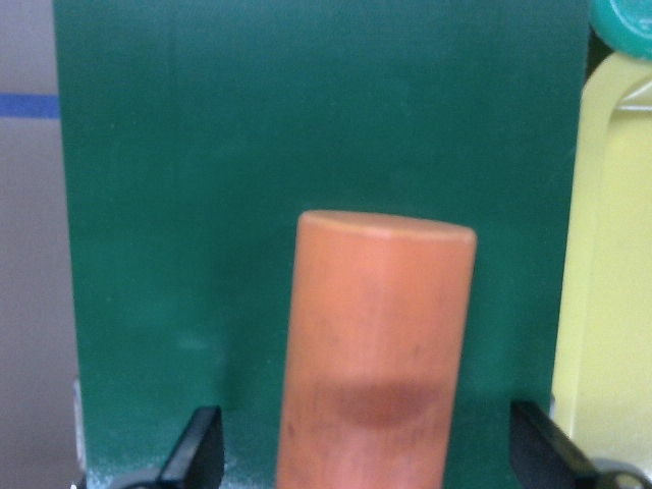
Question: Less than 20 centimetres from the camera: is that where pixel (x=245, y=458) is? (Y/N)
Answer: Y

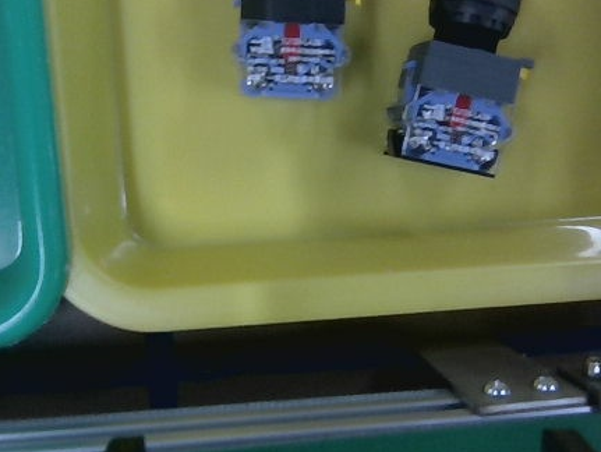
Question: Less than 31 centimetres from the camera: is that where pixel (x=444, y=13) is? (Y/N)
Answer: Y

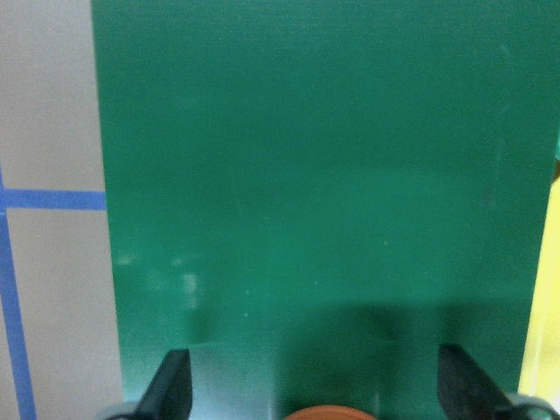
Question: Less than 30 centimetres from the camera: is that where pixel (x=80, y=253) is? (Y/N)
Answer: Y

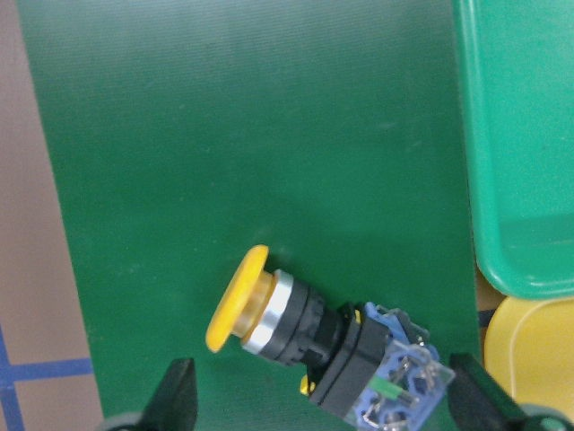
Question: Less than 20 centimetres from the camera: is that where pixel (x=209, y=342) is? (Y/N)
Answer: Y

